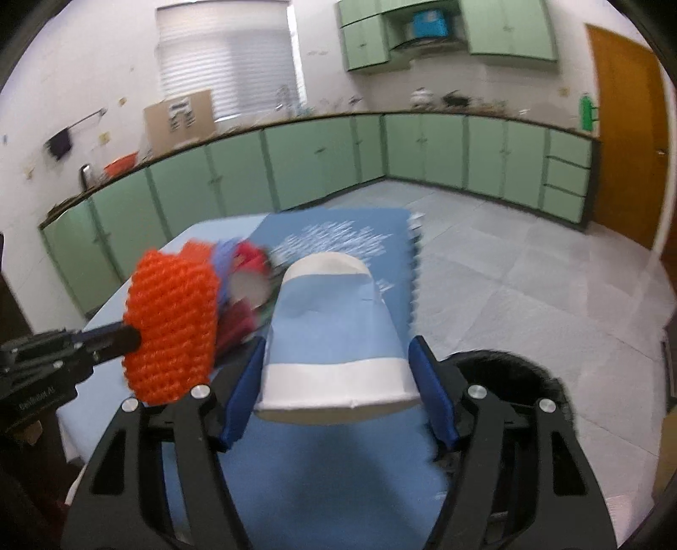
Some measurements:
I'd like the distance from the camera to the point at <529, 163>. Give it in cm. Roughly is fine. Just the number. 145
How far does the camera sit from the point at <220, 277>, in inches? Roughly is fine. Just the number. 10
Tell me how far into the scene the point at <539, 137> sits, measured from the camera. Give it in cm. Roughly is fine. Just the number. 128
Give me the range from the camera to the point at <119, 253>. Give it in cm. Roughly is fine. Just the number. 117
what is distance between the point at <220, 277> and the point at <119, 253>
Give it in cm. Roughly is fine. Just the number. 155
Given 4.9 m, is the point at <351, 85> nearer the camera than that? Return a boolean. true
